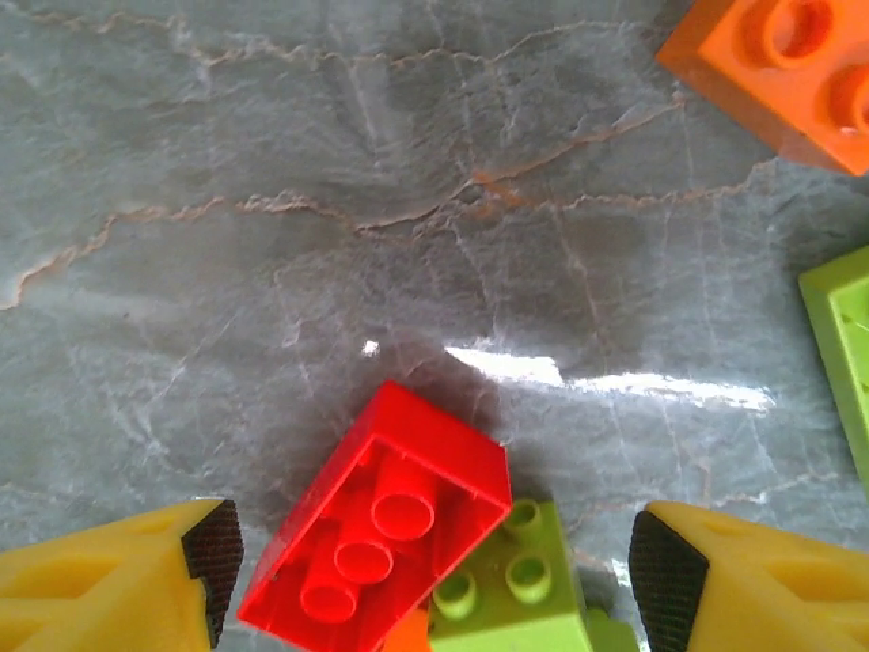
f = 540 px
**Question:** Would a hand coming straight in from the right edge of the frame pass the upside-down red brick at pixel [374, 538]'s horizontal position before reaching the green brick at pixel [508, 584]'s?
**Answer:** no

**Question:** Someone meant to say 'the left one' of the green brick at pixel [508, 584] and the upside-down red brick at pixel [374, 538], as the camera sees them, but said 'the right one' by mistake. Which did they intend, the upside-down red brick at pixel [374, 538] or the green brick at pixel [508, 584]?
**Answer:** the upside-down red brick

